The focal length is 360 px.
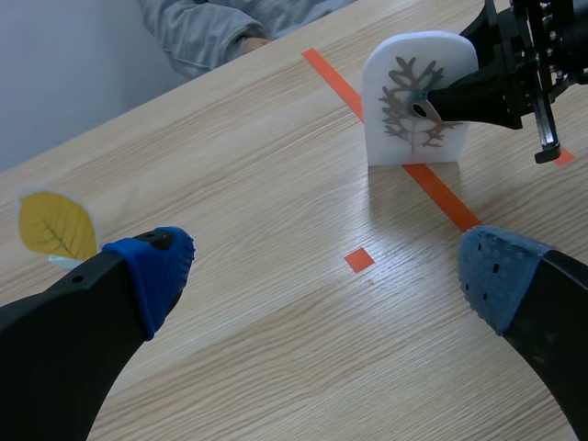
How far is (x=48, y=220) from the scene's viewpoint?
1.083 ft

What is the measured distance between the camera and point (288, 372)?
291 millimetres

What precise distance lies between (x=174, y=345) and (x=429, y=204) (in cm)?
27.1

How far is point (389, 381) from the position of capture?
0.890 feet

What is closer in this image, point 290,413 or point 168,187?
point 290,413

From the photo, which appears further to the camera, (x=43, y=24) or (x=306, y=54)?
(x=43, y=24)

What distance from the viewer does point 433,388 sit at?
0.263 metres

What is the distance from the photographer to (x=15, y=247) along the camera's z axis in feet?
1.445

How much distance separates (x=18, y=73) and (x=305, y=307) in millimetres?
865

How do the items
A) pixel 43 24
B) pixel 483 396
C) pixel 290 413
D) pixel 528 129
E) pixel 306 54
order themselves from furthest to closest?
pixel 43 24
pixel 306 54
pixel 528 129
pixel 290 413
pixel 483 396

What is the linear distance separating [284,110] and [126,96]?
685 mm

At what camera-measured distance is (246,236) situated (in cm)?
37.1

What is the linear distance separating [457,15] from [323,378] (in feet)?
1.627

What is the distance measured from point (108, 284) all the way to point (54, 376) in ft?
0.066

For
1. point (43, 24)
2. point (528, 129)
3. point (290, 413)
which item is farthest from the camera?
point (43, 24)

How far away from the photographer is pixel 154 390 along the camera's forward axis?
30.8 cm

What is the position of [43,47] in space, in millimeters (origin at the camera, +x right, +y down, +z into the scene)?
(-555, -397, 781)

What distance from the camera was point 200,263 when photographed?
0.366 meters

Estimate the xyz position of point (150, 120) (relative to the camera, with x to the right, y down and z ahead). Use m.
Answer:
(-0.210, -0.154, 0.514)

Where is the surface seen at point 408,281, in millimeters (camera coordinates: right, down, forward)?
(95, 46, 309)

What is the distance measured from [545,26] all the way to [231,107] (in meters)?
0.362

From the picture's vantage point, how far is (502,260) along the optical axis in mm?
90

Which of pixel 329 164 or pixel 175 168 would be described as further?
pixel 175 168
